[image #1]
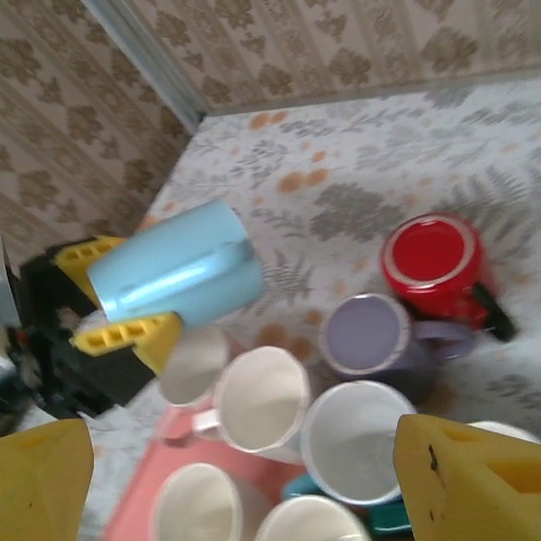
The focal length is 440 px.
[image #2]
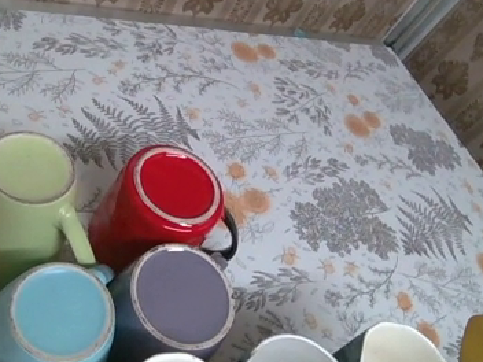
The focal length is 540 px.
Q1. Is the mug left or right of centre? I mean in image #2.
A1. left

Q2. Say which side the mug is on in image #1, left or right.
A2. right

